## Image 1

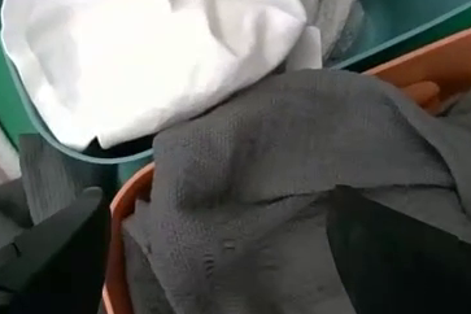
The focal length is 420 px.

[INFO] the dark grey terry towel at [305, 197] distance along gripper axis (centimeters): 7.5
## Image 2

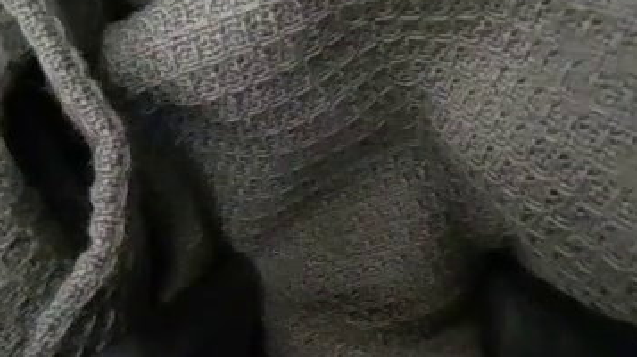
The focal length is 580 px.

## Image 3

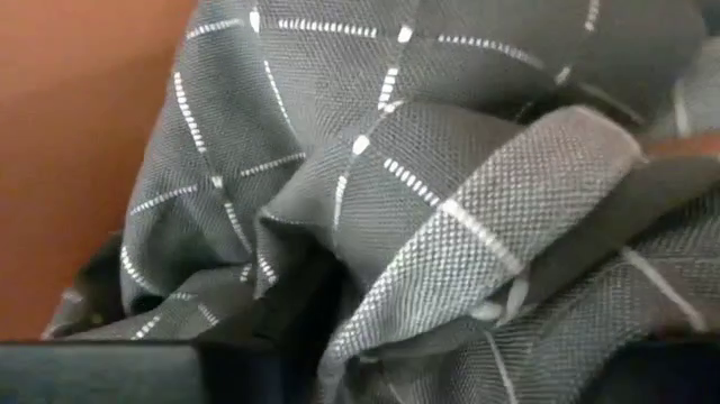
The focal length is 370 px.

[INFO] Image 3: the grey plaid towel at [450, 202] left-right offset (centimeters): right 0.5
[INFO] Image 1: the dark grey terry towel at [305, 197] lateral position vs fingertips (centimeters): right 4.8
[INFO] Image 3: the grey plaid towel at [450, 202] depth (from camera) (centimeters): 6.1
